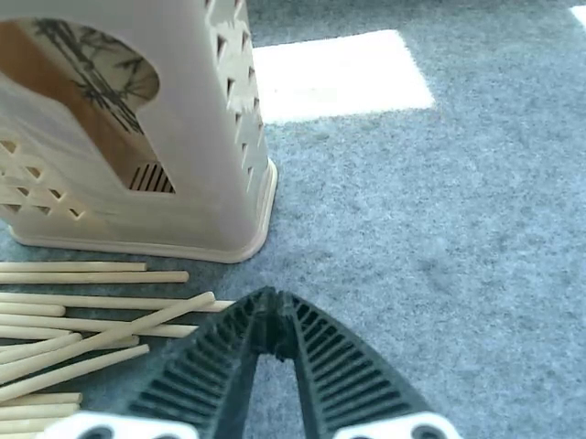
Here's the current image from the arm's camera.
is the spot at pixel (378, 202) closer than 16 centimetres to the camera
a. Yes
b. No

b.

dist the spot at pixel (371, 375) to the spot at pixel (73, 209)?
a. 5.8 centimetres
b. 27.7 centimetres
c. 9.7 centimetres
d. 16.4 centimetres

d.

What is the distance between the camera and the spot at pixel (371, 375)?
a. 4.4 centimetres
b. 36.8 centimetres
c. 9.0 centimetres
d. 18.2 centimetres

c.

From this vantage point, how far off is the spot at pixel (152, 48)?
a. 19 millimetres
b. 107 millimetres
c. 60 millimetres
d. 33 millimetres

b.

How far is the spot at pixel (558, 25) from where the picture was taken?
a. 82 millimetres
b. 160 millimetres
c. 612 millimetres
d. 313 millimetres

d.

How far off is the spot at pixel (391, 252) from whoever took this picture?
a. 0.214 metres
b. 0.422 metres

a.

